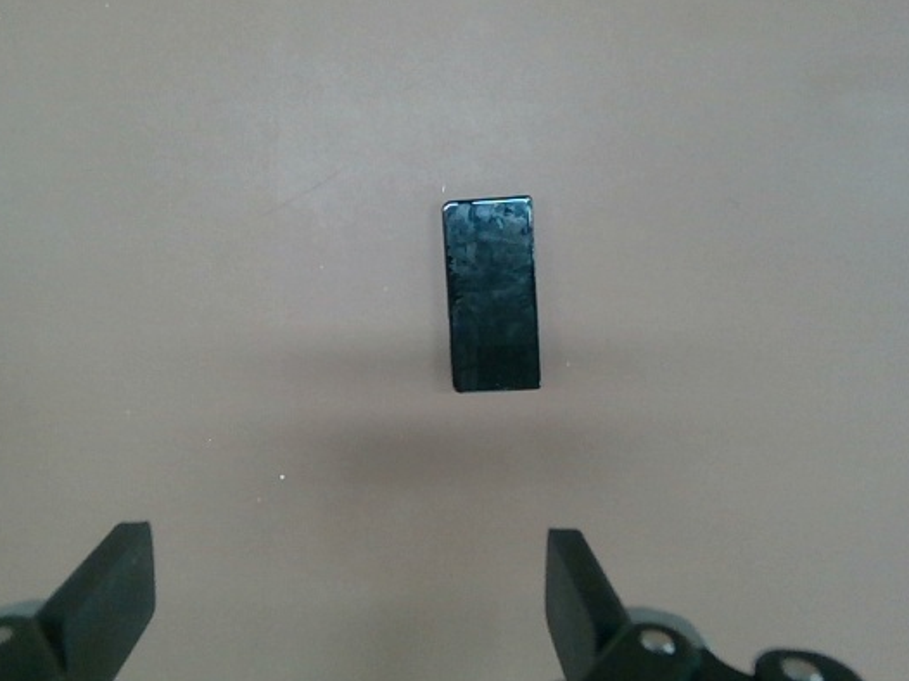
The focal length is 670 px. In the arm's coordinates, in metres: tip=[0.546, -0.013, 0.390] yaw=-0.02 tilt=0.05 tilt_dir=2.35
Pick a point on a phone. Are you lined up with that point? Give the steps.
Phone: at (489, 232)
Going straight down, the gripper lands at: (400, 334)
Offset right in the image ≈ 0.072 m
Offset up in the image ≈ 0.082 m
Image right, in the arm's axes = (cos(yaw), sin(yaw)) = (cos(-0.02), sin(-0.02)) = (1.000, -0.020)
Image up, in the arm's axes = (-sin(yaw), cos(yaw)) = (0.020, 1.000)
Move = offset right × image right + offset up × image up = 0.072 × (1.000, -0.020) + 0.082 × (0.020, 1.000) = (0.074, 0.081) m
Target = tip + move = (0.546, -0.013) + (0.074, 0.081) = (0.620, 0.068) m
Length of the move = √(0.074² + 0.081²) = 0.110 m
Lined up (within 0.02 m)? 0.110 ≥ 0.02, so no
